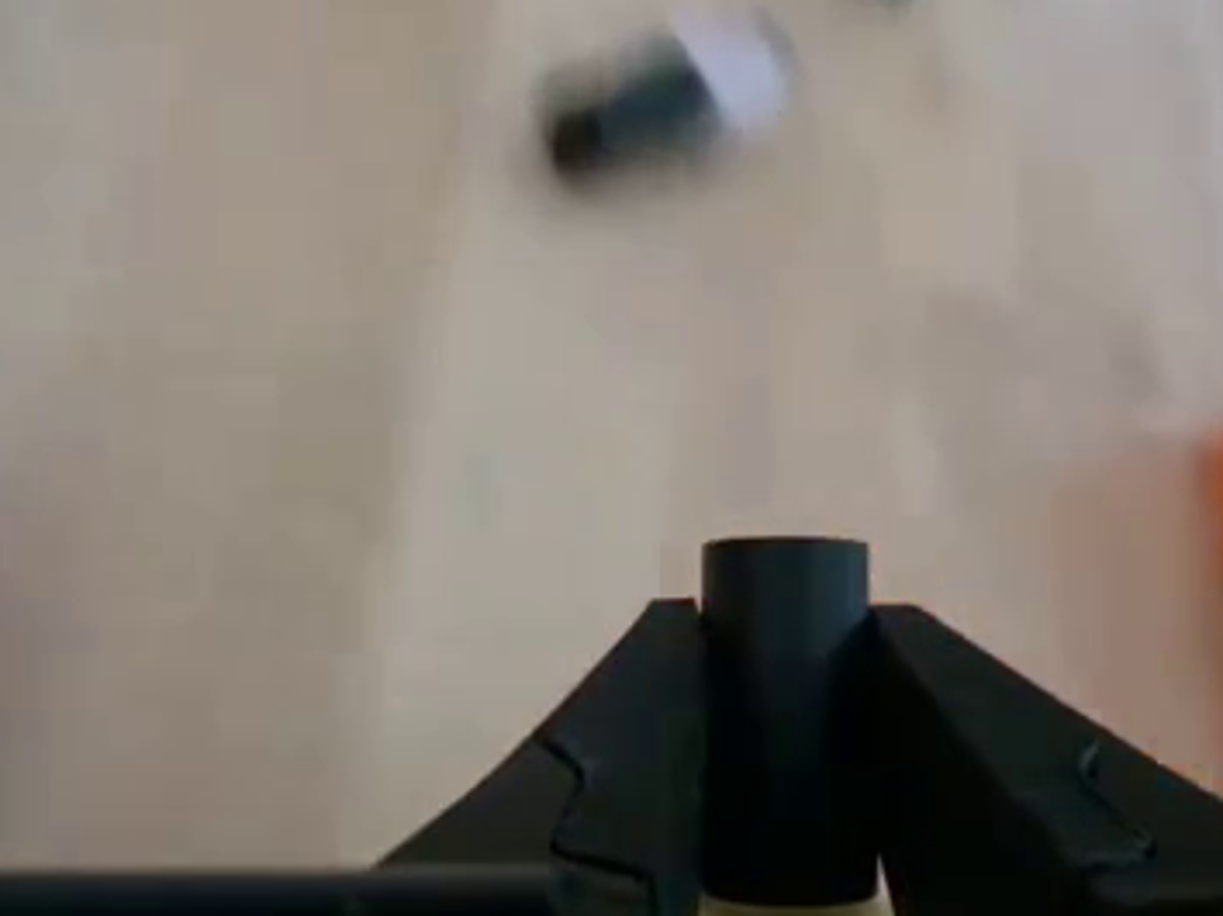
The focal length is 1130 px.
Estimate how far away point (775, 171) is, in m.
0.239
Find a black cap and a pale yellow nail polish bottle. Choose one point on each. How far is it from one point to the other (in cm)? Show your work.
Black cap: at (789, 627), depth ≈ 9.0 cm
Pale yellow nail polish bottle: at (789, 865), depth ≈ 8.5 cm
Offset across the image ≈ 1.7 cm
Depth offset = 9.0 - 8.5 = 0.5 cm
Straight-line distance = √(offset across the image² + depth offset²) = √(1.7² + 0.5²) = 1.8 cm
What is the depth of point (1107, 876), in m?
0.058
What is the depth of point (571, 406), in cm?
18.6
